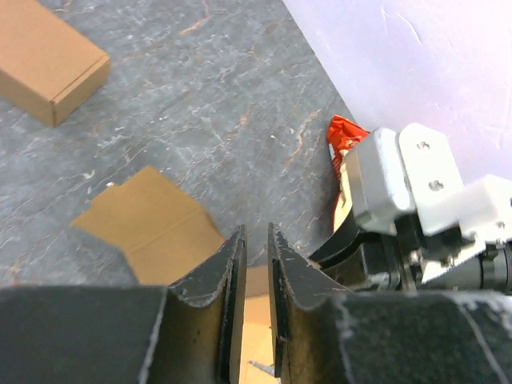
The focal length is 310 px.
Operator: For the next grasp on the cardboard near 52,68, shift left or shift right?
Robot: Left.
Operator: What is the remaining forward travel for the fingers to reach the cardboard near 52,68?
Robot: Approx. 9.0 in.
